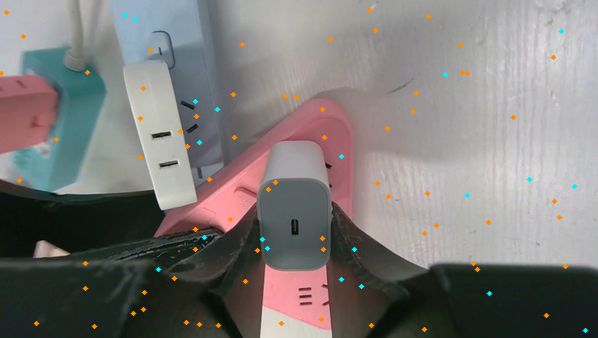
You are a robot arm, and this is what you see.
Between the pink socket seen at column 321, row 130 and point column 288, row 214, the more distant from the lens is the pink socket seen at column 321, row 130.
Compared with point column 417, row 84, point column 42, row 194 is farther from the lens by 3.7 centimetres.
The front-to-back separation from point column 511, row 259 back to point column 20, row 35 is 10.3 centimetres.
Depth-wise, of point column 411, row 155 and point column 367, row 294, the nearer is point column 367, row 294.
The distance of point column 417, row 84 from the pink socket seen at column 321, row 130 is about 5.3 centimetres.
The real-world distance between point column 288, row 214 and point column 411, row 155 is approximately 8.7 centimetres.
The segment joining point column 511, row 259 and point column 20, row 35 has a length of 41.3 centimetres.
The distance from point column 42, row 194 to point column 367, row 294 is 21.2 centimetres.
